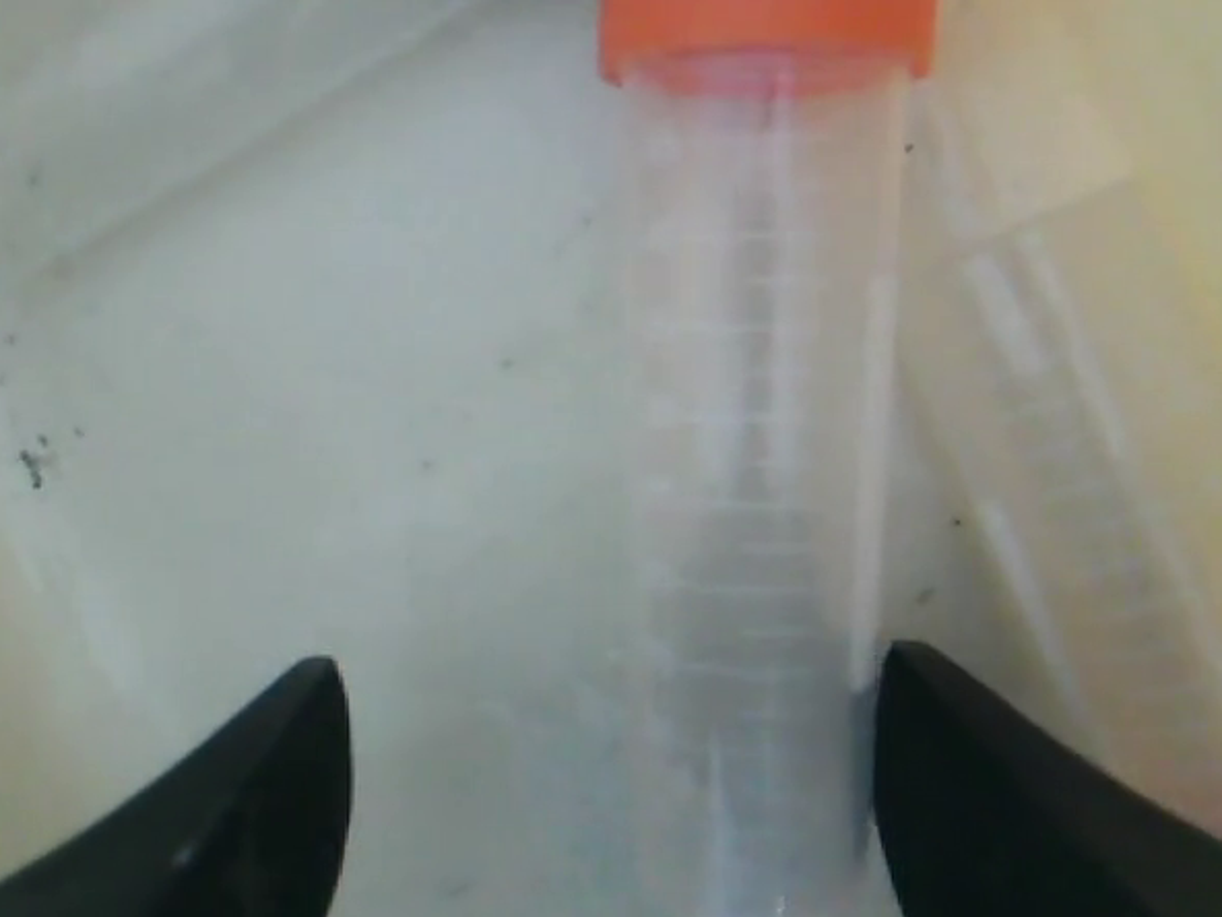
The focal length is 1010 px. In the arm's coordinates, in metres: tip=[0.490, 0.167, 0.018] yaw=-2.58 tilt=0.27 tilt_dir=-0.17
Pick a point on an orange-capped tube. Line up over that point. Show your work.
Orange-capped tube: pixel (775, 752)
Spot straight below the gripper: (625, 677)
Offset right in the image: about 0.021 m
Offset up in the image: about -0.006 m
Image right, in the arm's axes = (cos(yaw), sin(yaw)) = (cos(-2.58), sin(-2.58)) = (-0.846, -0.533)
Image up, in the arm's axes = (-sin(yaw), cos(yaw)) = (0.533, -0.846)
Move = offset right * image right + offset up * image up = 0.021 * (-0.846, -0.533) + (-0.006) * (0.533, -0.846) = (-0.021, -0.006) m
Goal = tip + move = (0.490, 0.167) + (-0.021, -0.006) = (0.469, 0.161) m
Distance to move = sqrt((-0.021)^2 + (-0.006)^2) = 0.022 m
Lined up already (within 0.02 m)? 0.022 >= 0.02, so no
